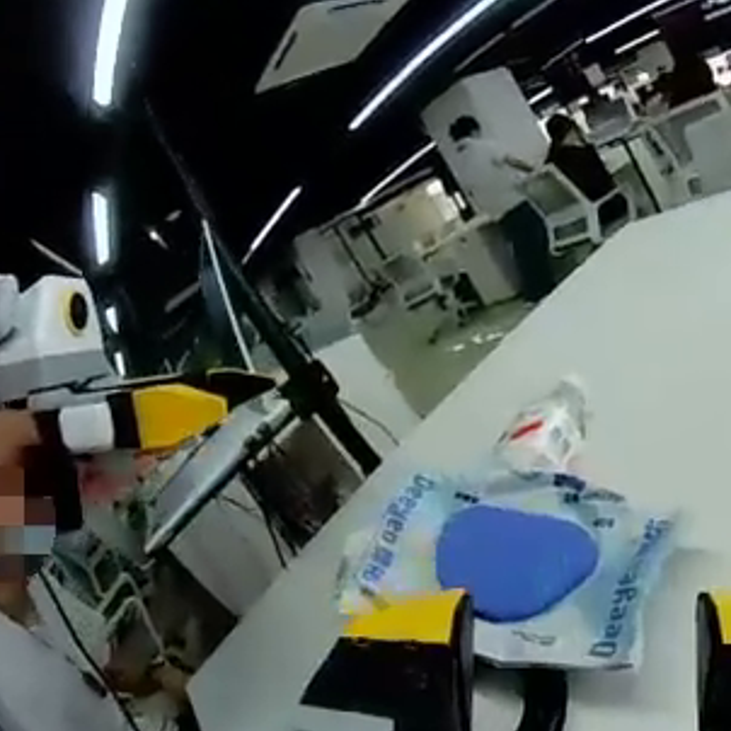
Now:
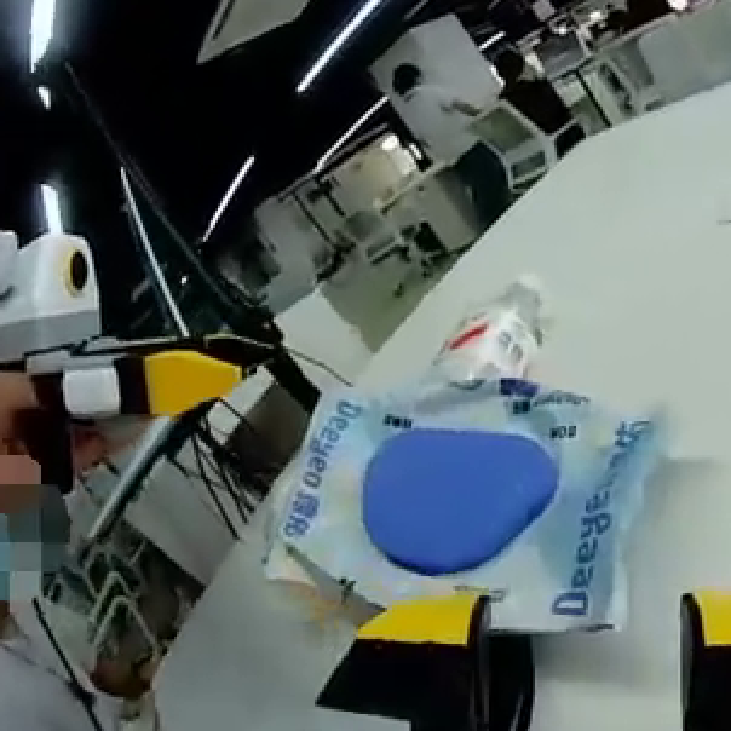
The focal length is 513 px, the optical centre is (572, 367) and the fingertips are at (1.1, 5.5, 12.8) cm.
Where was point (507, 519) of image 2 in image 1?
[555, 584]
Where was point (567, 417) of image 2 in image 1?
[608, 511]
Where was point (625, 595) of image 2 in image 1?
[642, 643]
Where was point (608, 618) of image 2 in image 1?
[630, 659]
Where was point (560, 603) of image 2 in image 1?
[595, 649]
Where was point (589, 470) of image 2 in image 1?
[622, 554]
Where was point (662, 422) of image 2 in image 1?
[679, 521]
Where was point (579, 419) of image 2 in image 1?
[617, 514]
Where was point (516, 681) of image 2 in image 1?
[550, 707]
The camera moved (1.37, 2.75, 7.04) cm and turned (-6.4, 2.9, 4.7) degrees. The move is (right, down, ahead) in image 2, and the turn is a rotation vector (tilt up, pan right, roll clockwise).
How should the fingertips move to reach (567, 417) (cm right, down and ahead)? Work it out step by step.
In image 1: (608, 511)
Lens distortion: too large to triangulate
Depth: about 23.4 cm
Right of the camera = (x - centre x) * depth / focal length = (567 - 572) * 23.4 / 513 = -0.2 cm
Down from the camera = (y - centre y) * depth / focal length = (417 - 367) * 23.4 / 513 = 2.3 cm
Offset = (right, down, depth) - fingertips = (-0.2, 2.3, 23.4) - (1.1, 5.5, 12.8) = (-1.3, -3.2, 10.6) cm
Would the fingertips close on that exact spot? no
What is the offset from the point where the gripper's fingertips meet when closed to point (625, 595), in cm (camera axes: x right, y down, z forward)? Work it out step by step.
In image 1: (642, 643)
Lens distortion: too large to triangulate
Depth: about 14.9 cm
Right of the camera: about 1.6 cm
Down from the camera: about 7.2 cm
Offset = (right, down, depth) - fingertips = (1.6, 7.2, 14.9) - (1.1, 5.5, 12.8) = (0.5, 1.7, 2.1) cm
Would the fingertips close on that exact spot? no
